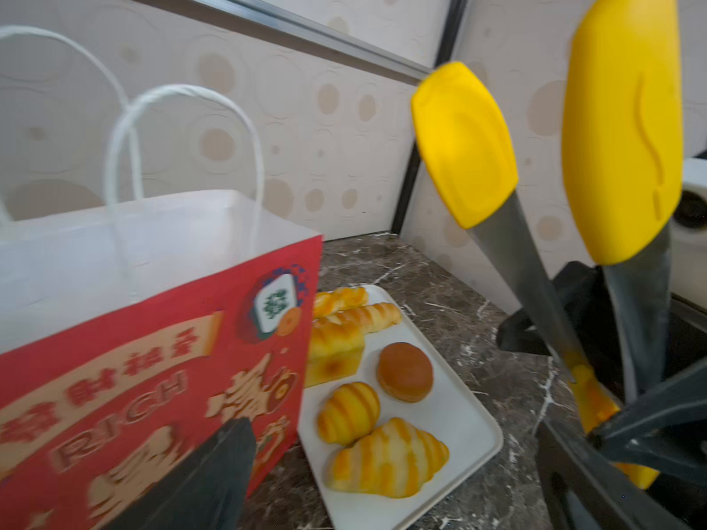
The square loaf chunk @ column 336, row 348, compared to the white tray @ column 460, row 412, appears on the left side in the image.
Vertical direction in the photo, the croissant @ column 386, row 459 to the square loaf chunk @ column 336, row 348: up.
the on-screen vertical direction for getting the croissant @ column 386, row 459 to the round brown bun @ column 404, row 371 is up
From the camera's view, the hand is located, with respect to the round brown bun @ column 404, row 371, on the left.
